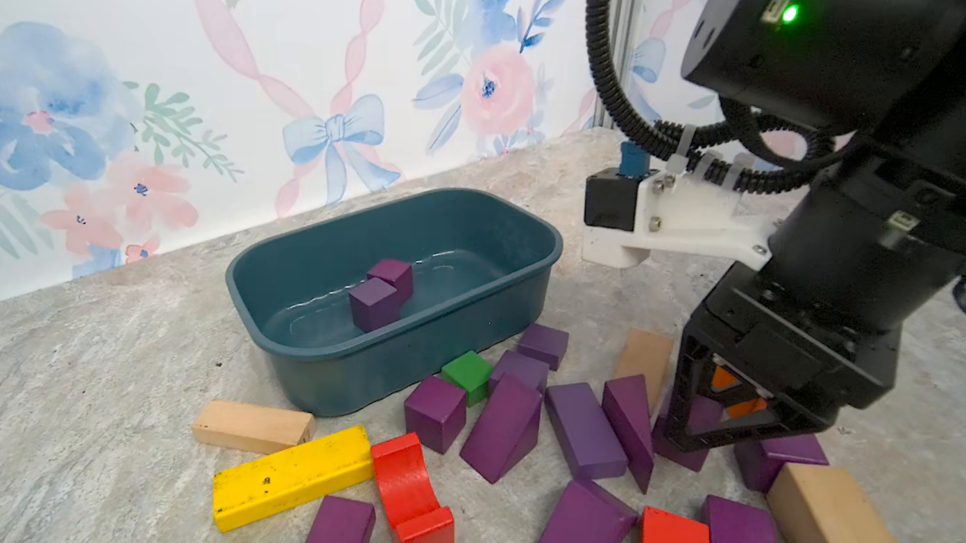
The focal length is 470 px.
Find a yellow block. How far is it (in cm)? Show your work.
Pixel: (291, 477)
Opposite edges: (280, 452), (300, 504)
Span in pixels = sqrt((300 - 280)^2 + (504 - 452)^2) = 56 px
Actual span: about 3.1 cm
Depth = focal length * actual span / span in pixels = 470 * 3.1 / 56 = 26.0 cm
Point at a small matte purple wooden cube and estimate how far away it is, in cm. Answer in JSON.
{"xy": [592, 520], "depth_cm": 22.7}
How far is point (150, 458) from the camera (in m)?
0.299
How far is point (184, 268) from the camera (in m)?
0.487
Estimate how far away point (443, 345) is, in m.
0.321
